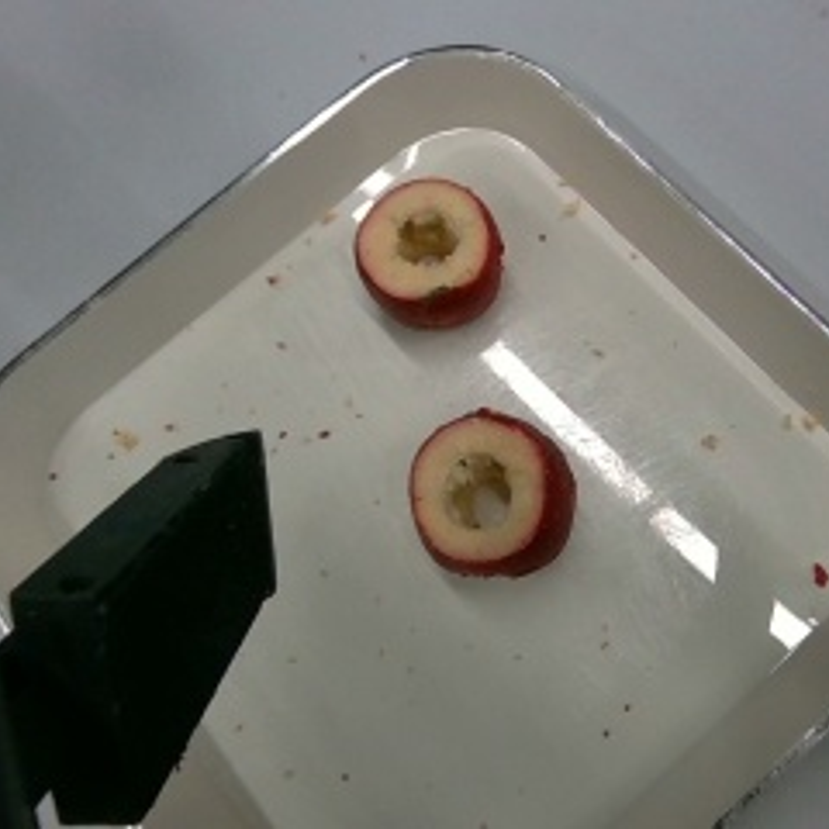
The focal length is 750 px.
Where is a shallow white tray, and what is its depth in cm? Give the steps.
Location: (588, 696)
Endpoints: (209, 717), (762, 269)
Size in the image = √((762 − 209)² + (717 − 269)²) = 712 px
True size ≈ 13.7 cm
Depth = focal length × true size / size in the image = 750 × 13.7 / 712 = 14.4 cm
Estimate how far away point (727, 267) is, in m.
0.145
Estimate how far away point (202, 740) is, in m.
0.145
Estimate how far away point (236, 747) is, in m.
0.144
